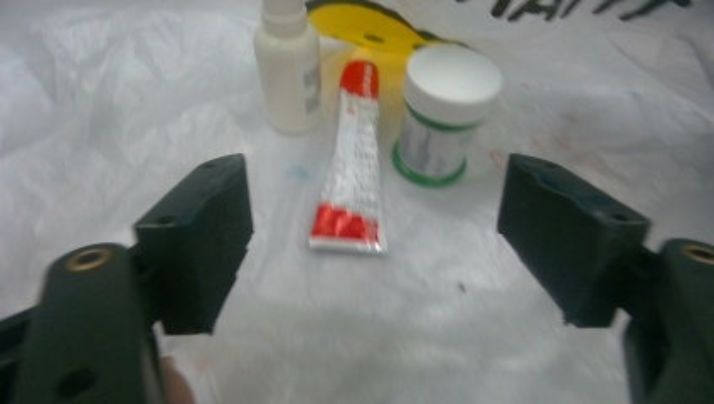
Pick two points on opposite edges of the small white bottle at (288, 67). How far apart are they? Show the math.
Real size ≈ 2.9 cm
Endpoints: (258, 67), (319, 67)
Size in pixels = 319 - 258 = 61 px
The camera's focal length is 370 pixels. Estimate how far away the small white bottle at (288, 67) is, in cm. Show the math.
Distance = focal length × real size / size in pixels = 370 × 2.9 / 61 = 17.6 cm
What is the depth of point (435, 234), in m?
0.167
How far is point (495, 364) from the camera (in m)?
0.137
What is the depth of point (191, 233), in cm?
7.2
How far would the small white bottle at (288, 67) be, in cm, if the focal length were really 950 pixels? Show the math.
Distance = focal length × real size / size in pixels = 950 × 2.9 / 61 = 45.2 cm
